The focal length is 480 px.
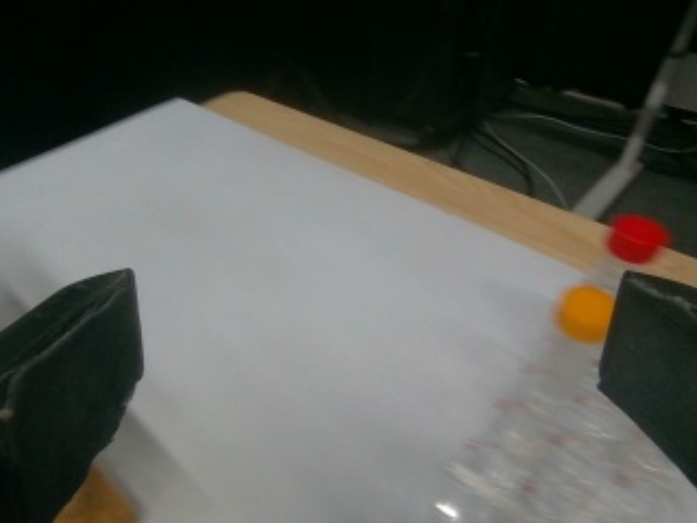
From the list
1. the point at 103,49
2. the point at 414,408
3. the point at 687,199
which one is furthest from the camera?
the point at 687,199

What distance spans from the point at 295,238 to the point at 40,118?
79.3 centimetres

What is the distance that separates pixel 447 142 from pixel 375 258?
5.025 feet

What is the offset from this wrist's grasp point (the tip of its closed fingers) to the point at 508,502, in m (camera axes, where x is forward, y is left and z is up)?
(0.063, -0.056, -0.081)

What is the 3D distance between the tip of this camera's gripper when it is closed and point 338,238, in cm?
28.8

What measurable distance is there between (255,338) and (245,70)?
4.347 ft

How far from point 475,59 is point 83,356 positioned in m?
1.803

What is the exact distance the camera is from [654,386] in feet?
0.257

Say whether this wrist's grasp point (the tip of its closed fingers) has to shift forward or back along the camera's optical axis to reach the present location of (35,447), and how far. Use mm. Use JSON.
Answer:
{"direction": "back", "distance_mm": 57}

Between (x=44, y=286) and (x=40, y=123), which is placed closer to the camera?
(x=44, y=286)

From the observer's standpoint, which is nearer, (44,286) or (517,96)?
(44,286)

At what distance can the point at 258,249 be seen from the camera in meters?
0.388

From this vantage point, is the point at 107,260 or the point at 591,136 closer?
the point at 107,260

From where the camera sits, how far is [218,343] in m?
0.318

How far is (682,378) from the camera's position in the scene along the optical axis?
0.073 meters

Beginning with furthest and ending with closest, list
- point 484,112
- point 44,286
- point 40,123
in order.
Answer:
point 484,112 > point 40,123 > point 44,286

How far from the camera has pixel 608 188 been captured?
4.966 ft

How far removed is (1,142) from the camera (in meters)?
0.841

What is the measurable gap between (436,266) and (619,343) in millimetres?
289

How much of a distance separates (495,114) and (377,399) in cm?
188.8

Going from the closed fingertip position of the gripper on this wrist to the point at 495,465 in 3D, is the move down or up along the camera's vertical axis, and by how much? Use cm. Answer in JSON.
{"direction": "down", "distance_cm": 7.3}

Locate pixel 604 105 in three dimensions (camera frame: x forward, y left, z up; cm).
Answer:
(200.3, -105.2, 64.3)

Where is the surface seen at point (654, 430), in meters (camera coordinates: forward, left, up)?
(0.079, -0.049, -0.027)

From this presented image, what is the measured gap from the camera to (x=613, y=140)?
1.810 m

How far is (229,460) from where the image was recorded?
0.257m

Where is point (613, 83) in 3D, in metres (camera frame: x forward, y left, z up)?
(1.969, -1.069, 0.720)

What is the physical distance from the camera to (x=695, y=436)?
71 mm
